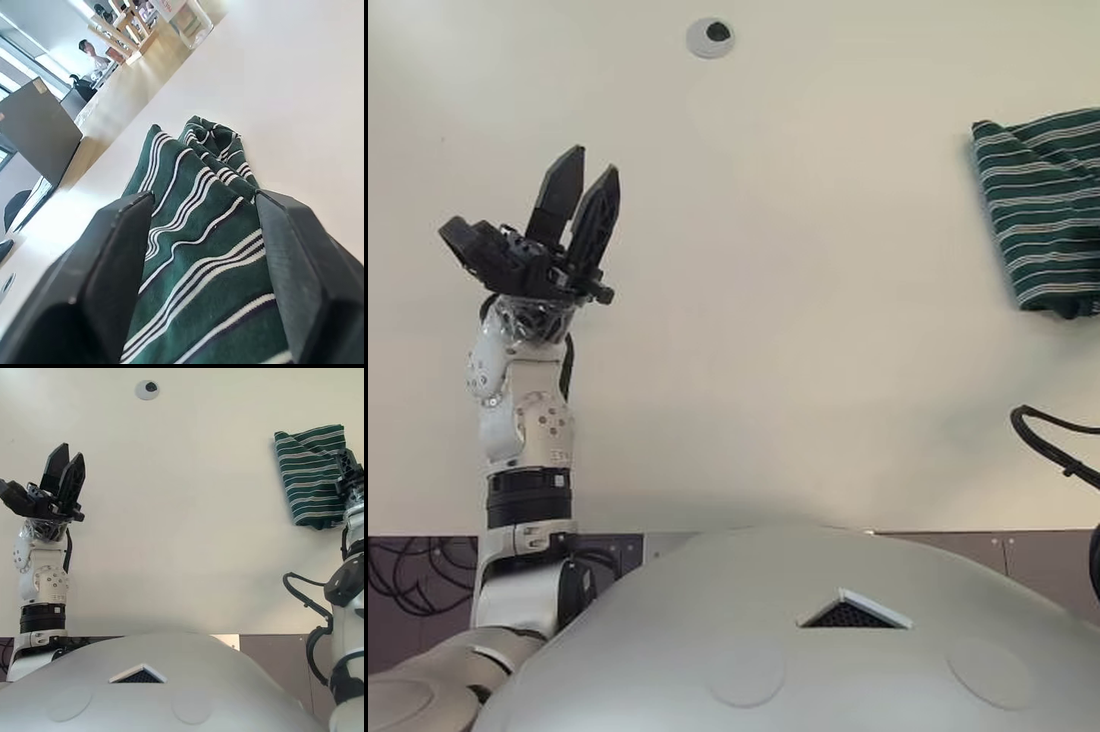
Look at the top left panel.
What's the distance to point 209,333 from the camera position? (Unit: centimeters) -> Relative to the camera, point 209,333 sits at a depth of 9.0 centimeters.
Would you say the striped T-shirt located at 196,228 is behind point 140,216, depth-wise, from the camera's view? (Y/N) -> Y
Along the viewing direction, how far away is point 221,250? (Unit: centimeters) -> The estimated depth of point 221,250 from the camera is 11.2 centimeters.
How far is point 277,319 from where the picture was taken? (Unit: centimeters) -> The range from the camera to point 277,319 is 7.3 centimeters.
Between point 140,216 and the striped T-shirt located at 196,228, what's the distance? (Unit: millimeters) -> The real-world distance between point 140,216 and the striped T-shirt located at 196,228 is approximately 53 millimeters.
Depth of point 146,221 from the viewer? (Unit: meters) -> The z-distance from the camera to point 146,221 is 0.091 meters.
